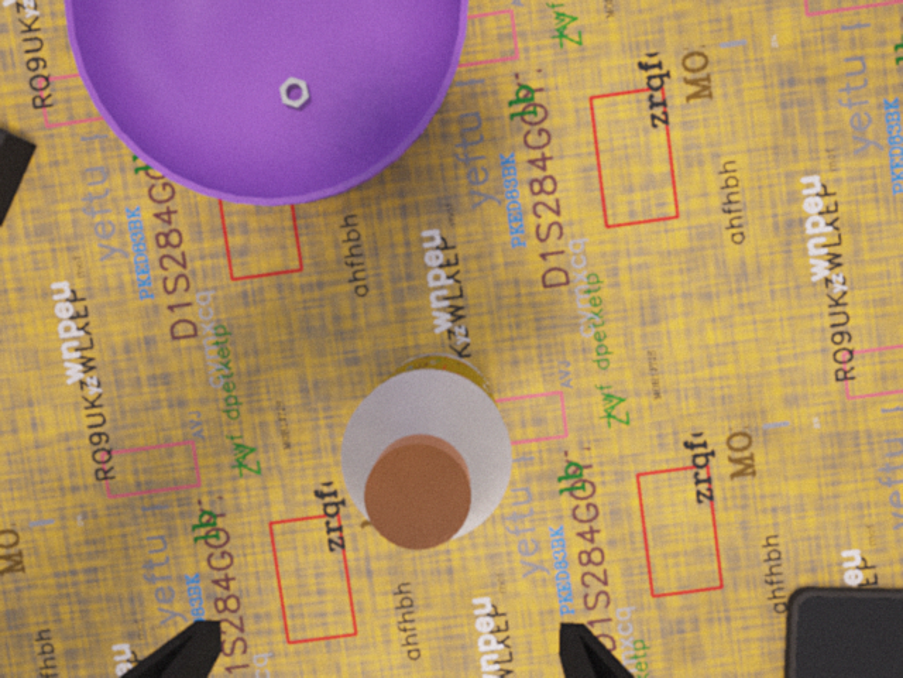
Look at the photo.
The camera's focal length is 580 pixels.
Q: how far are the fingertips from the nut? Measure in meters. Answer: 0.265 m
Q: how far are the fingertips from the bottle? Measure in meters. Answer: 0.064 m
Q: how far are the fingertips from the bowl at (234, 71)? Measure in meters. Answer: 0.282 m
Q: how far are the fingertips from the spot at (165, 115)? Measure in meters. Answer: 0.268 m
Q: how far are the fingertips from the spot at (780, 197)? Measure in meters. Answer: 0.289 m
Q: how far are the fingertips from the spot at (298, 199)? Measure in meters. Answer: 0.195 m
